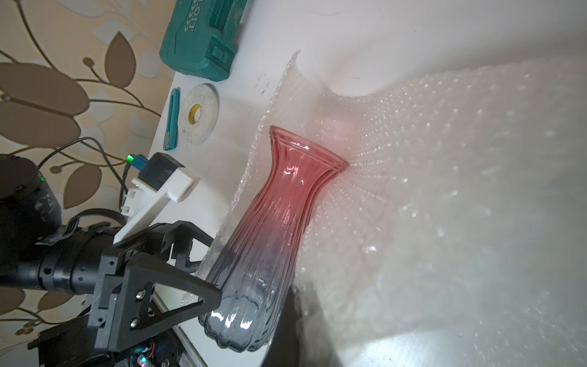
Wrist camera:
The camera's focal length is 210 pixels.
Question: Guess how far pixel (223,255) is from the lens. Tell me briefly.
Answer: About 212 millimetres from the camera.

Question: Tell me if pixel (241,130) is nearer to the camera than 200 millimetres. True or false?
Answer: false

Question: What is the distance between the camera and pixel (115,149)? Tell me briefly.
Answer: Roughly 536 millimetres.

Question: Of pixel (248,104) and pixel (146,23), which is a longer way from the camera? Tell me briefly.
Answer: Looks like pixel (146,23).

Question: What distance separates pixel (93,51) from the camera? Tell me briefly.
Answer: Somewhere near 455 millimetres.

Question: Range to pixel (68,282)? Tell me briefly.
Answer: The camera is 192 millimetres from pixel (68,282).

